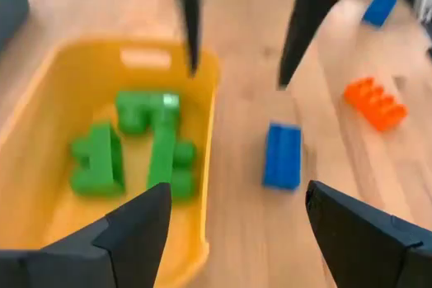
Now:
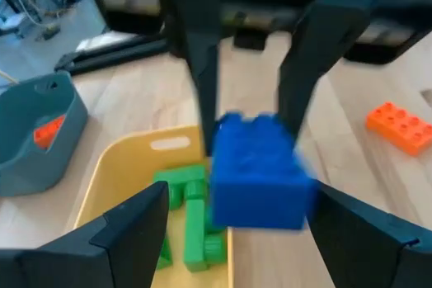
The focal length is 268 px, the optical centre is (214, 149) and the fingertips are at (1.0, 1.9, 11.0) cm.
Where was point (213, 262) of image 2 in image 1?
[178, 197]
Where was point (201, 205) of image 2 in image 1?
[173, 136]
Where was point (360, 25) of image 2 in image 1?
out of view
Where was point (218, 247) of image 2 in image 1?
[187, 182]
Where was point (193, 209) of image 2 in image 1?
[163, 138]
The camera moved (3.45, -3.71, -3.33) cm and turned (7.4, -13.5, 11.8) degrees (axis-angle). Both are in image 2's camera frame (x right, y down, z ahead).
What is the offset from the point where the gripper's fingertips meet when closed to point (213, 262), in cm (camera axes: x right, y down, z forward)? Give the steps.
Match in image 1: (178, 197)
Lens distortion: small
Corrected for the turn = (178, 197) rotated by (-7.4, 13.5, -11.8) degrees = (256, 234)
Shift in x = 256 − 213 = 43 px
Pixels from centre = 256 − 214 = 42 px
Depth = (focal length × move right − pixels from centre × move ahead) ÷ shift = (268 × 3.45 − 42 × (-3.33)) ÷ 43 = (924.6 − (-139.86)) ÷ 43 = 1064.46 ÷ 43 = 24.8 cm
Right of the camera = (x − centre x) × depth ÷ focal length = (213 − 214) × 24.8 ÷ 268 = -0.1 cm
Down from the camera = (y − centre y) × depth ÷ focal length = (262 − 149) × 24.8 ÷ 268 = 10.5 cm
From the fingertips = (right, down, depth) − fingertips = (-0.1, 10.5, 24.8) − (1.0, 1.9, 11.0) = (-1.1, 8.6, 13.8) cm
Would closing now pinch that exact spot? no
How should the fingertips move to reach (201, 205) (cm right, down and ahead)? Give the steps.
Match in image 1: (173, 136)
Lens distortion: small
Corrected for the turn = (173, 136) rotated by (-7.4, 13.5, -11.8) degrees = (238, 173)
Shift in x = 238 − 201 = 37 px
Pixels from centre = 238 − 214 = 24 px
Depth = (focal length × move right − pixels from centre × move ahead) ÷ shift = (268 × 3.45 − 24 × (-3.33)) ÷ 37 = (924.6 − (-79.92)) ÷ 37 = 1004.52 ÷ 37 = 27.1 cm
Right of the camera = (x − centre x) × depth ÷ focal length = (201 − 214) × 27.1 ÷ 268 = -1.3 cm
Down from the camera = (y − centre y) × depth ÷ focal length = (205 − 149) × 27.1 ÷ 268 = 5.7 cm
From the fingertips = (right, down, depth) − fingertips = (-1.3, 5.7, 27.1) − (1.0, 1.9, 11.0) = (-2.3, 3.8, 16.1) cm
Would closing now pinch that exact spot? no
